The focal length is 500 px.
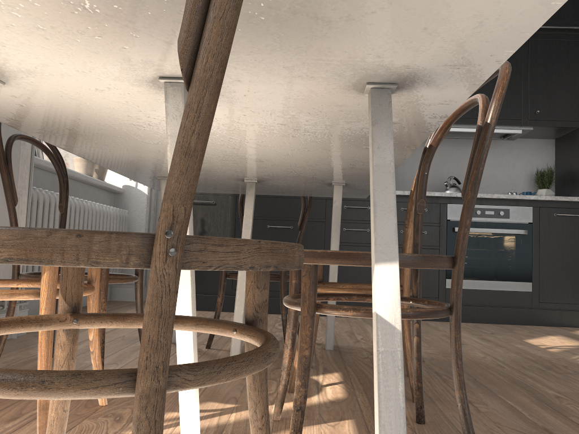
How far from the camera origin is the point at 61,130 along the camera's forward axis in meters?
1.36

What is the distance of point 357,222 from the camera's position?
374 cm

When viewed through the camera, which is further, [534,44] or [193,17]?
[534,44]

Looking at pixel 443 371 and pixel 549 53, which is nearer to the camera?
pixel 443 371

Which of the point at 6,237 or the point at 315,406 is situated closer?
the point at 6,237

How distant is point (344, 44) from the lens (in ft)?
2.42

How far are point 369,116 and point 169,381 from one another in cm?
64

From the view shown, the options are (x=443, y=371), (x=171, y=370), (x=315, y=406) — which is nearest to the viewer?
(x=171, y=370)

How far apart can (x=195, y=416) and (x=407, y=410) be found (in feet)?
2.16

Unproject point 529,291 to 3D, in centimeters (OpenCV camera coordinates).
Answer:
(175, 52, 366)

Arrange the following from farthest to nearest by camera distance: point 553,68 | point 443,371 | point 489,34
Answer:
point 553,68 → point 443,371 → point 489,34

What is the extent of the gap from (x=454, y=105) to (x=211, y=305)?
118 inches

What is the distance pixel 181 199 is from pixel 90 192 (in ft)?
12.2

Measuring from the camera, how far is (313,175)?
194 cm

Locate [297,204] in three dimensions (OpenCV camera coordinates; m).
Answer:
(0.06, -0.12, 3.76)

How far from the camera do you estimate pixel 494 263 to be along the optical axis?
3.68 metres

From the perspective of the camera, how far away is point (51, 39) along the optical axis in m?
0.76

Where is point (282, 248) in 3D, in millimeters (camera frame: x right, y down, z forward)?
(-7, 28, 502)

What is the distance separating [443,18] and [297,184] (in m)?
1.57

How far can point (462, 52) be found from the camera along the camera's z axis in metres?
0.75

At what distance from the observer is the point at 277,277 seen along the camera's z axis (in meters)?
2.27

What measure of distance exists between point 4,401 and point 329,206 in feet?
8.76

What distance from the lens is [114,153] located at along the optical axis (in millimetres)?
1654
